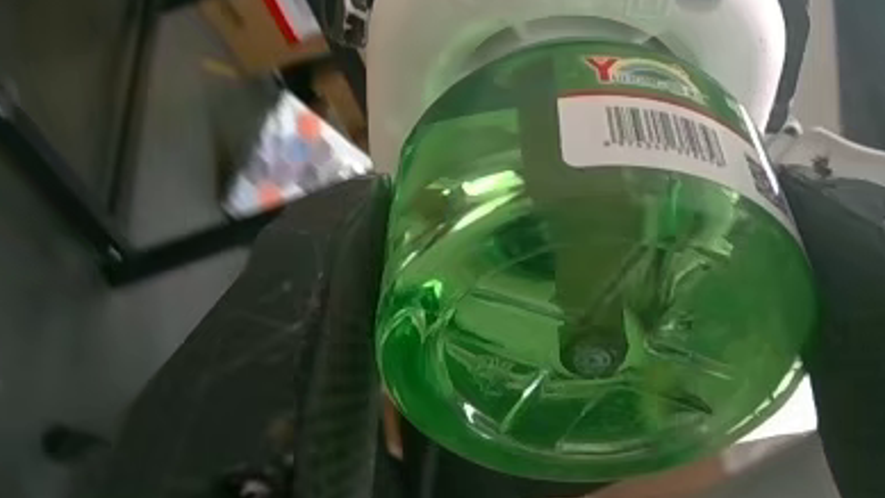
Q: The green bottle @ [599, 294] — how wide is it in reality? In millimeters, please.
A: Roughly 38 millimeters.
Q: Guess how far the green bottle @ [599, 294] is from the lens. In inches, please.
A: Roughly 3.2 inches.
